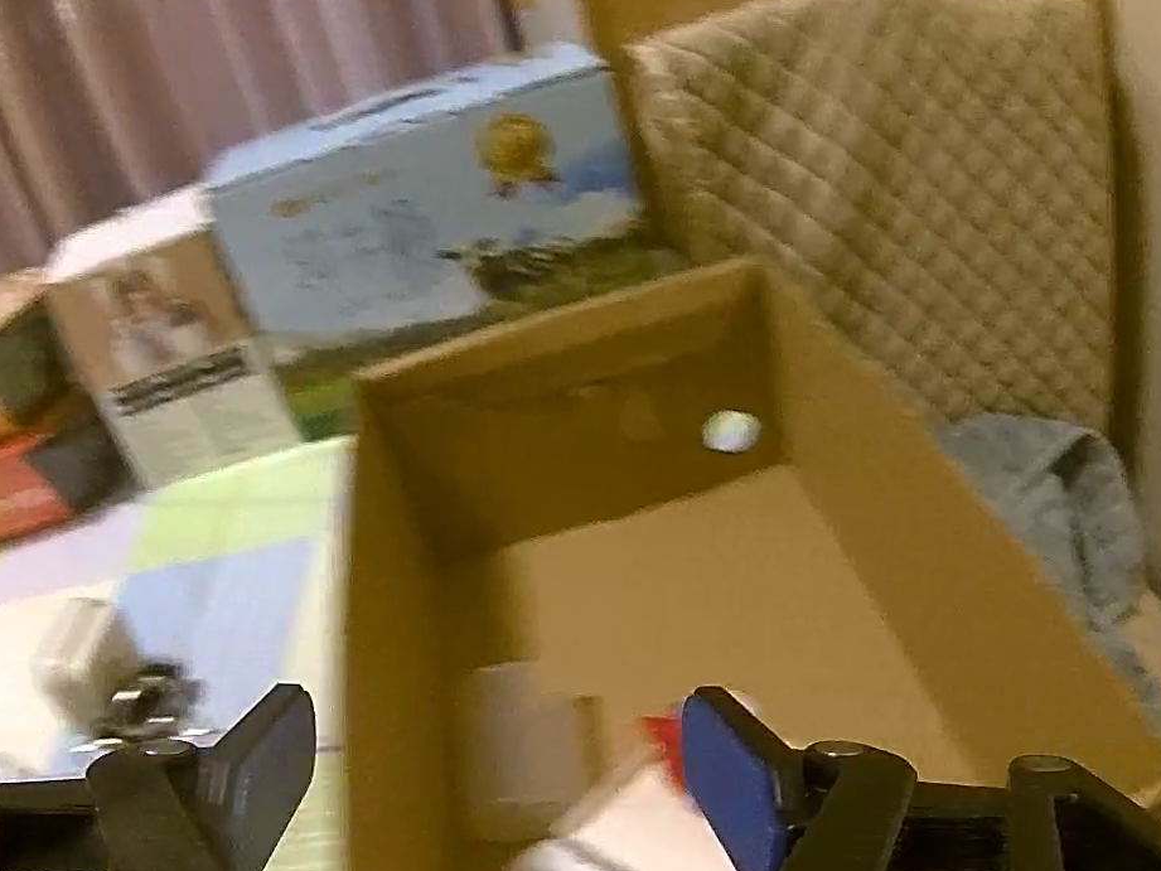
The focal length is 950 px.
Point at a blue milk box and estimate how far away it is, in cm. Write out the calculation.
Location: (426, 212)
Edges: (246, 305), (630, 162)
Span in pixels = √((630 − 246)² + (305 − 162)²) = 410 px
Physical span ≈ 27.3 cm
Depth = focal length × physical span / span in pixels = 950 × 27.3 / 410 = 63.3 cm
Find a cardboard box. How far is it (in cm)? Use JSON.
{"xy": [168, 354], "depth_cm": 63.5}
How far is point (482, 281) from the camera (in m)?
0.631
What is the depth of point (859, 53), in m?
0.651
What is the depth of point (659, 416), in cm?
49.0
